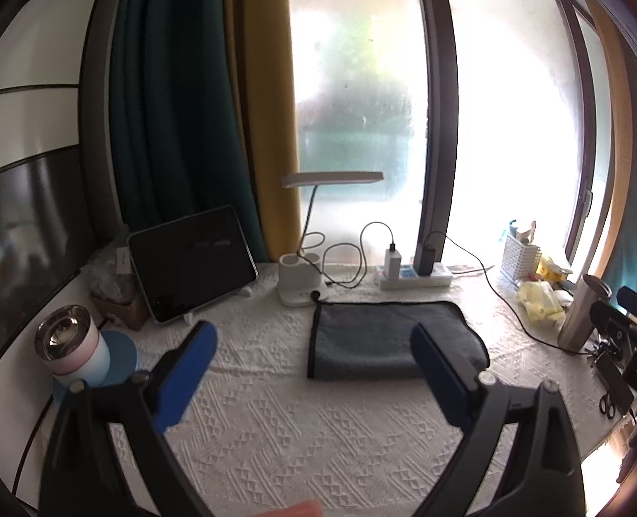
The estimated depth of the grey towel near (390, 340) from the camera is 40.7 centimetres.
The desk lamp near (300, 276) appears at a camera distance of 52.8 centimetres.
When the spot at pixel (324, 87) and the spot at pixel (224, 95) are compared by camera distance, the farther is the spot at pixel (324, 87).
The additional distance from the camera to the white power strip near (417, 278), beyond the white textured tablecloth near (272, 423), is 28.0 centimetres.
The distance between the camera and the spot at pixel (119, 168) comes out to 41.7 centimetres.
Seen from the camera, the dark tablet near (193, 266) lies at a depth of 46.2 centimetres.
Relative to the camera, the spot at pixel (305, 298) sits at a depth of 51.3 centimetres.
From the lens, the spot at pixel (109, 165) is about 39.1 centimetres away.
